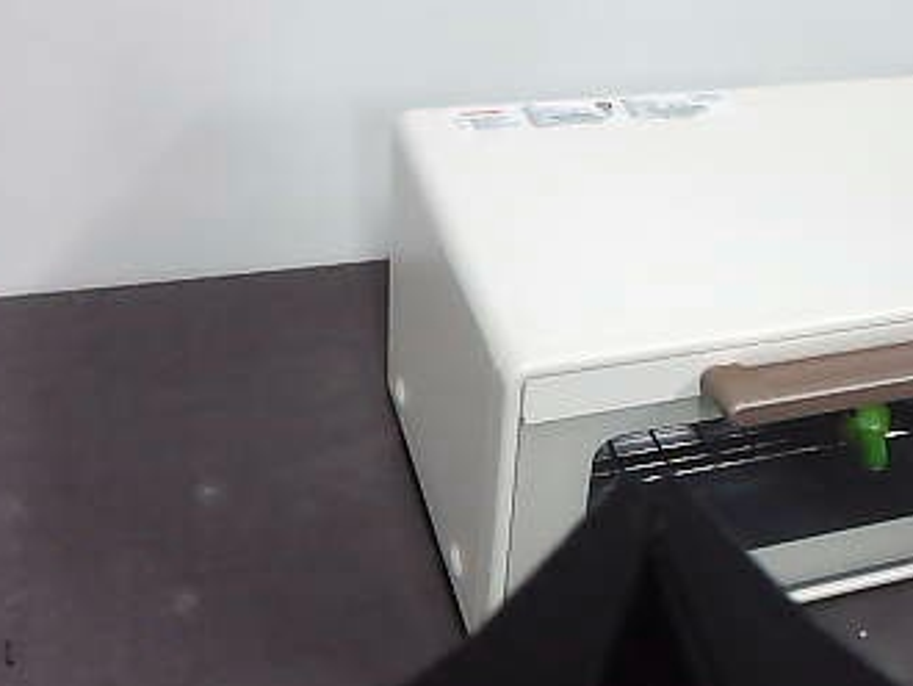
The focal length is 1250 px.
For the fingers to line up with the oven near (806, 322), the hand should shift 6 cm right.
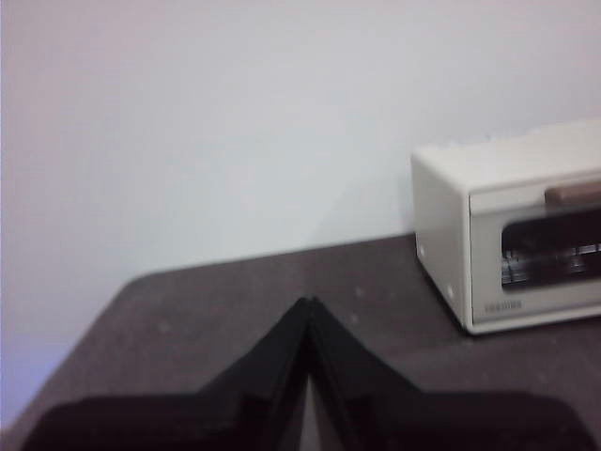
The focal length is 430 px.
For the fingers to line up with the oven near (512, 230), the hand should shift 21 cm right.
